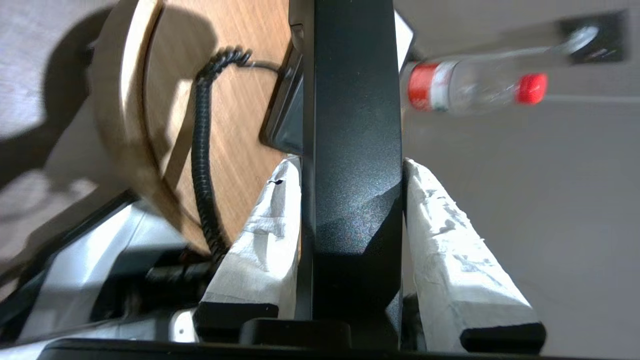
Input: Could you check which is nearer to the camera, the phone handset @ column 352, row 125 or the spot at pixel column 517, row 38? Answer in a sentence.
Output: It looks like the phone handset @ column 352, row 125 is nearer.
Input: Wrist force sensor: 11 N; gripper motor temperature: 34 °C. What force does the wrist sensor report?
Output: The wrist sensor reports a force of 11 N.
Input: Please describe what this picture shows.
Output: A gripper with white-wrapped fingers holds a long black object resembling a telephone handset, with a coiled black cord, a wooden surface and a clear bottle with a red cap nearby.
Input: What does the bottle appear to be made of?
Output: The bottle appears to be made of clear plastic.
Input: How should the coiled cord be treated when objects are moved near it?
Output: It should be kept slack and clear of snags so that it is not pulled tight.
